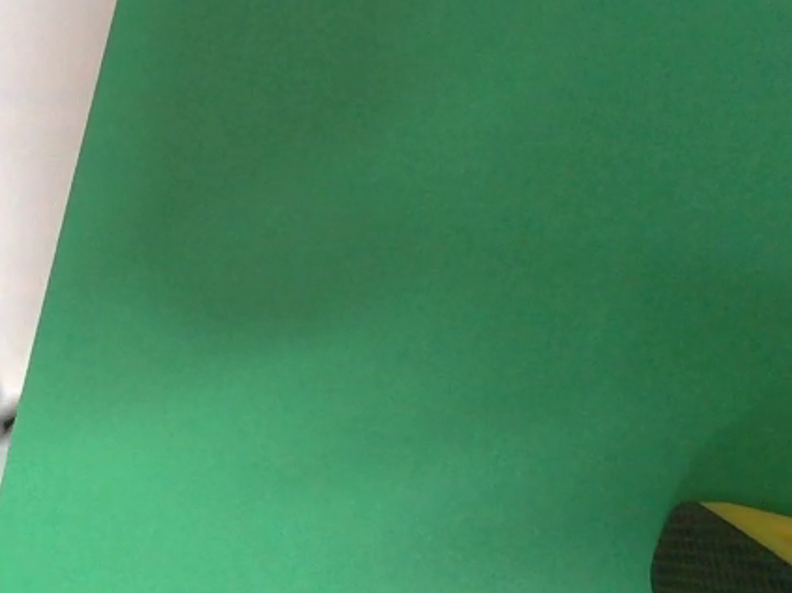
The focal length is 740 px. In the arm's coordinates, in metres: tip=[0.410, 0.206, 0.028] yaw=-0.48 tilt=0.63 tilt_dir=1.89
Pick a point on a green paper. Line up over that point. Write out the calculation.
Green paper: at (487, 231)
Where the gripper would land: (385, 500)
Offset right in the image ≈ 0.015 m
Offset up in the image ≈ 0.040 m
Image right, in the arm's axes = (cos(yaw), sin(yaw)) = (cos(-0.48), sin(-0.48)) = (0.887, -0.462)
Image up, in the arm's axes = (-sin(yaw), cos(yaw)) = (0.462, 0.887)
Move = offset right × image right + offset up × image up = 0.015 × (0.887, -0.462) + 0.040 × (0.462, 0.887) = (0.032, 0.029) m
Goal = tip + move = (0.410, 0.206) + (0.032, 0.029) = (0.442, 0.235) m
Distance to move = √(0.032² + 0.029²) = 0.043 m
Already lined up (within 0.02 m)? 0.043 ≥ 0.02, so no
